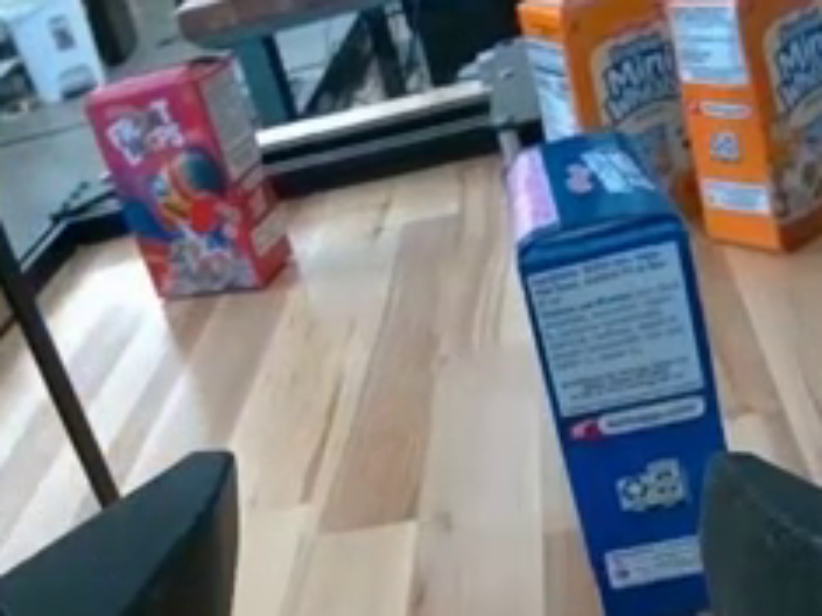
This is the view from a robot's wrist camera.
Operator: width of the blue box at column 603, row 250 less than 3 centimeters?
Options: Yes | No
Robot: No
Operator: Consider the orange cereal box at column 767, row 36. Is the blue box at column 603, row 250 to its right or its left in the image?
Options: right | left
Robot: left
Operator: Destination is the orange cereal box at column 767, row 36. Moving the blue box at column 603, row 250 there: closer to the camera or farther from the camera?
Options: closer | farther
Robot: farther
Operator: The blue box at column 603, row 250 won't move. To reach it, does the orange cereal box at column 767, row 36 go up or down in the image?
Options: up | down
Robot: down
